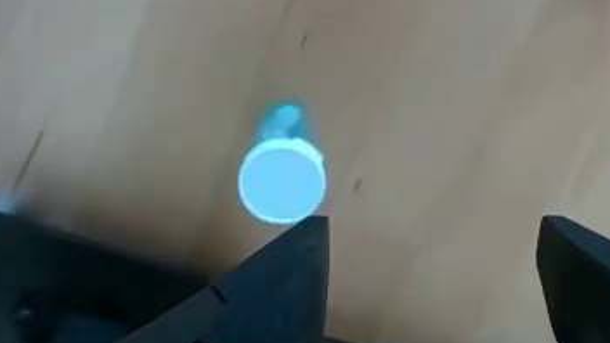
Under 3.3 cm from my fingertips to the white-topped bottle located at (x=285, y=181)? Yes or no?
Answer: no
